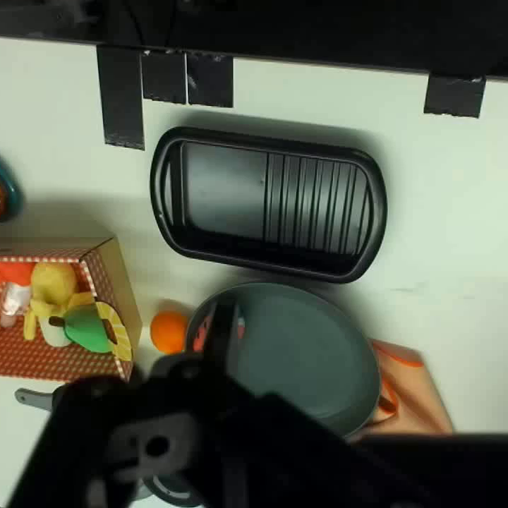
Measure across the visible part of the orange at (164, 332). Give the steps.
True span ~ 4.7 cm
Opposite edges: (149, 332), (185, 332)
Span in the image = 185 - 149 = 36 px
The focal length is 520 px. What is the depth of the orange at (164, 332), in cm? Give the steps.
Distance = focal length * true span / span in the image = 520 * 4.7 / 36 = 67.9 cm
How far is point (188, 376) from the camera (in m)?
0.113
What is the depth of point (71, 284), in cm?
66.0
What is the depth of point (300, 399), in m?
0.691
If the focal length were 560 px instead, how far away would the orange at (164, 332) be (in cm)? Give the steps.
Distance = focal length * true span / span in the image = 560 * 4.7 / 36 = 73.1 cm
